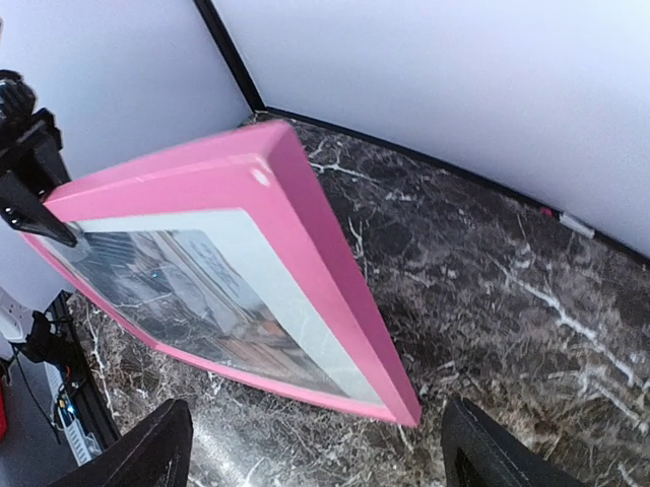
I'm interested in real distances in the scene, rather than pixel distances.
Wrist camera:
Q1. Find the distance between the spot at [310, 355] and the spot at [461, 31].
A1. 0.426 meters

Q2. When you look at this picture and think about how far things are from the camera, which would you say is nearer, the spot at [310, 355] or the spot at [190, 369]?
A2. the spot at [310, 355]

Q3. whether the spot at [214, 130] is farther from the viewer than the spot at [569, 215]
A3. yes

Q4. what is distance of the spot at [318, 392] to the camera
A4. 0.336 meters

